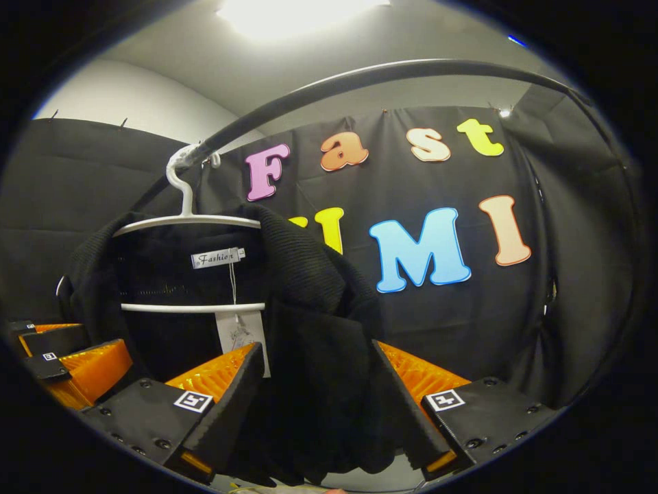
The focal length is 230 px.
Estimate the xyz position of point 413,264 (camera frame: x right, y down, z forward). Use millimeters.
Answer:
(307, 70, 748)

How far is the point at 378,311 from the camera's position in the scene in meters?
0.24

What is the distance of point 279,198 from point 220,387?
0.99m

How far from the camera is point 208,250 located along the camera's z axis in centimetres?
20.3

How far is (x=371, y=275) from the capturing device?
2.599 feet

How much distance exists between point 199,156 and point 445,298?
0.81 metres

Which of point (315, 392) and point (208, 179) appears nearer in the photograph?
point (315, 392)

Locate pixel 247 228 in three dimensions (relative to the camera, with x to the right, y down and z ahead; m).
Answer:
(-0.084, -0.022, 0.214)

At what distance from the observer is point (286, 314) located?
7.44 inches

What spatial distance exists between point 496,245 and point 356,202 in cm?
59.7

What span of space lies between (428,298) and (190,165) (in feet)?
2.57

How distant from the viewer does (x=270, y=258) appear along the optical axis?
8.06 inches

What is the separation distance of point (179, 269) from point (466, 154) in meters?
1.08

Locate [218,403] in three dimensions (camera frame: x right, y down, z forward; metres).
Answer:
(-0.047, 0.077, 0.063)

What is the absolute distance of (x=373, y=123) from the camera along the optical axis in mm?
961

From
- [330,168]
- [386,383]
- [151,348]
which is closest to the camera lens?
[386,383]

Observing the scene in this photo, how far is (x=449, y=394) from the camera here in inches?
2.51

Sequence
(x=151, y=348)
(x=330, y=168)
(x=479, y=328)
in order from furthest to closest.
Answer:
(x=330, y=168) → (x=479, y=328) → (x=151, y=348)

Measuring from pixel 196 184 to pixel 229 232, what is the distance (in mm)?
1234

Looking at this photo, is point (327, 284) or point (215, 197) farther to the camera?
point (215, 197)

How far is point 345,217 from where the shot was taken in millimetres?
877

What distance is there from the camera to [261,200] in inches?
40.35

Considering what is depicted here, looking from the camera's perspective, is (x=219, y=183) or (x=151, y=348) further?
(x=219, y=183)
